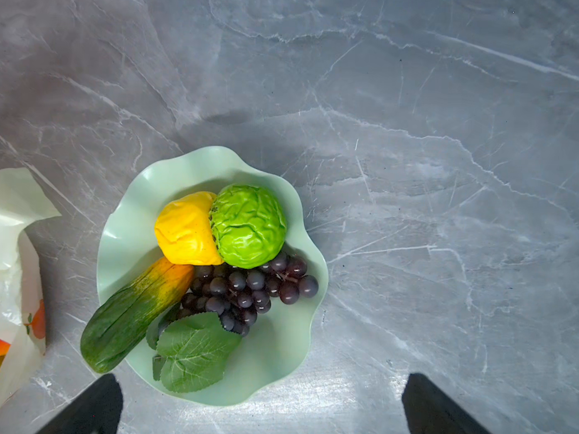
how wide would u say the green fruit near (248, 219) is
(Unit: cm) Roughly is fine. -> approx. 6 cm
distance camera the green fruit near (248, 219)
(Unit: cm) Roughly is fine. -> approx. 23 cm
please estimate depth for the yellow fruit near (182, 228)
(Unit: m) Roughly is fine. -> approx. 0.26 m
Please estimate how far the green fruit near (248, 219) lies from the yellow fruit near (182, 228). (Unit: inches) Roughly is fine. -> approx. 3 in
